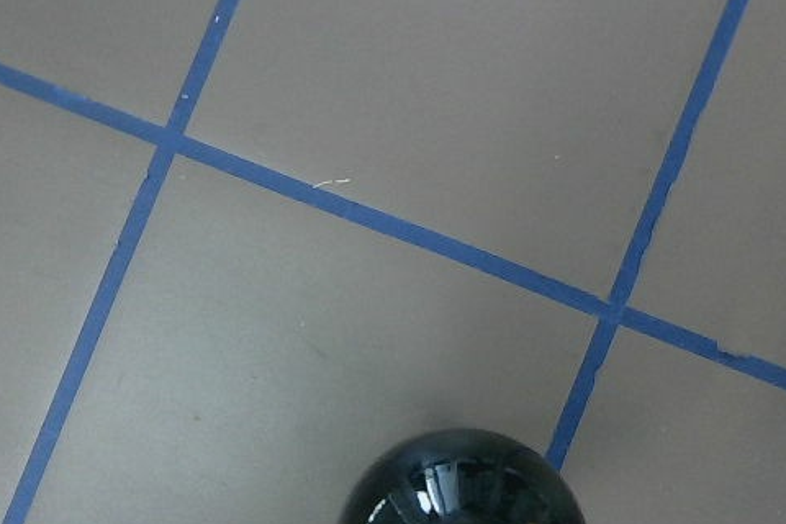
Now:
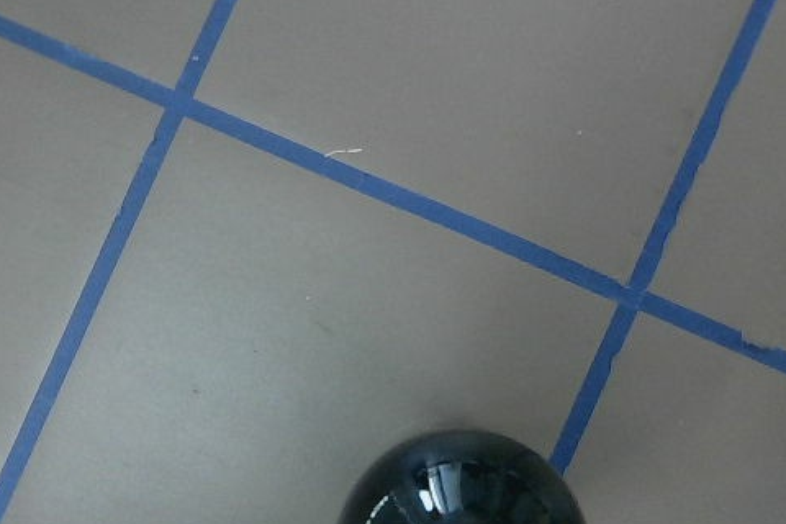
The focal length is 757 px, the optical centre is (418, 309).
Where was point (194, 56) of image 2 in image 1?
[183, 94]
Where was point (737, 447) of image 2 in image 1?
[717, 451]
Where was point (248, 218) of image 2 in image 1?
[241, 249]
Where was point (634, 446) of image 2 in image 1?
[619, 454]
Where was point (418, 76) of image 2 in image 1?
[400, 107]
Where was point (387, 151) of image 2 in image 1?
[373, 180]
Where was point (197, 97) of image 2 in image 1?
[187, 134]
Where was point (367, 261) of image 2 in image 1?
[358, 286]
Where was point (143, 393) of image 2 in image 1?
[146, 422]
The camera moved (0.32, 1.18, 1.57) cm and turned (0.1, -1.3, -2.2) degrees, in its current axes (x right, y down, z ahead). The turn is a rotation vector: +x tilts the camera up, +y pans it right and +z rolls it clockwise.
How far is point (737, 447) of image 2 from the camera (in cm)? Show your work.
Same point in image 1: (717, 451)
Lens distortion: small
Corrected for the turn = (717, 451) rotated by (-0.1, 1.3, 2.2) degrees = (731, 465)
Parallax in y = 465 − 447 = 18 px
Pixels from centre = 465 − 309 = 156 px
Depth = (focal length × move down − pixels from centre × move ahead) / parallax = (757 × 1.18 − 156 × 1.57) / 18 = (893.26 − 244.92) / 18 = 648.34 / 18 = 36.0 cm
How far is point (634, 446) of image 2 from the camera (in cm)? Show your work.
Same point in image 1: (619, 454)
Lens distortion: small
Corrected for the turn = (619, 454) rotated by (-0.1, 1.3, 2.2) degrees = (632, 464)
Parallax in y = 464 − 446 = 18 px
Pixels from centre = 464 − 309 = 155 px
Depth = (focal length × move down − pixels from centre × move ahead) / parallax = (757 × 1.18 − 155 × 1.57) / 18 = (893.26 − 243.35) / 18 = 649.91 / 18 = 36.1 cm
